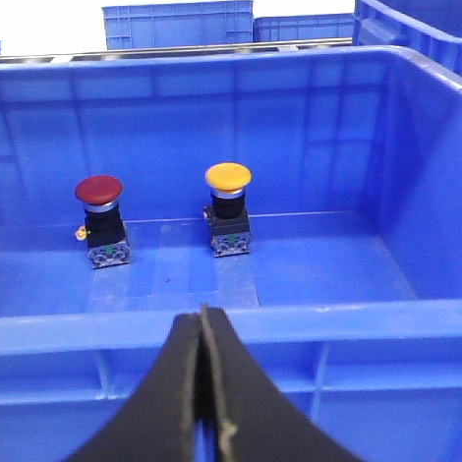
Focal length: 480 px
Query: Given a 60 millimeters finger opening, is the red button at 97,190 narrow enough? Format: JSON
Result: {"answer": true}
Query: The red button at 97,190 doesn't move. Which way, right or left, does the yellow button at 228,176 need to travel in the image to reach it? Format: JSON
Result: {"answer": "left"}
